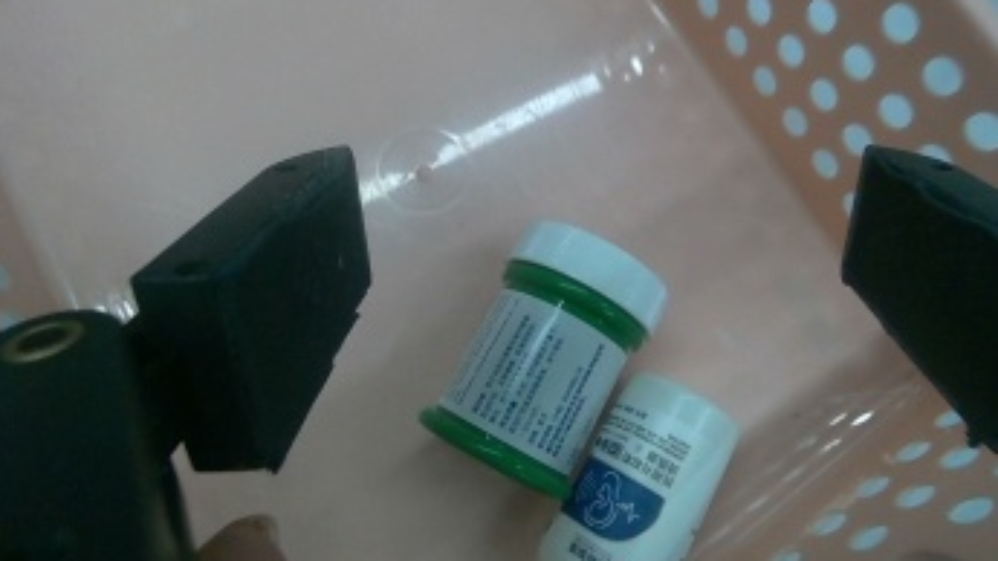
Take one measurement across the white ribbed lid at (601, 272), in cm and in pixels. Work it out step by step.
True span ≈ 3.7 cm
Edge pixels: (529, 234), (665, 306)
Span in the image = √((665 - 529)² + (306 - 234)²) = 154 px
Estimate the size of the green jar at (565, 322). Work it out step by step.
True span ≈ 5.4 cm
Edge pixels: (489, 465), (608, 243)
Span in the image = √((608 - 489)² + (465 - 243)²) = 252 px
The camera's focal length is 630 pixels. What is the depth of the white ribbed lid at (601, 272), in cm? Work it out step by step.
Depth = focal length · true span / span in the image = 630 · 3.7 / 154 = 15.1 cm
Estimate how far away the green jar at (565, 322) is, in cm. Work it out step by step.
Depth = focal length · true span / span in the image = 630 · 5.4 / 252 = 13.5 cm
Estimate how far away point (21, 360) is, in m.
0.062
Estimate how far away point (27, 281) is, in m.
0.153
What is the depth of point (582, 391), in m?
0.139
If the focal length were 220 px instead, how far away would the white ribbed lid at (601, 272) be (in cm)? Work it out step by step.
Depth = focal length · true span / span in the image = 220 · 3.7 / 154 = 5.3 cm
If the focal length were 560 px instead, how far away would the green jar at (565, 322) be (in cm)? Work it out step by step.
Depth = focal length · true span / span in the image = 560 · 5.4 / 252 = 12.0 cm
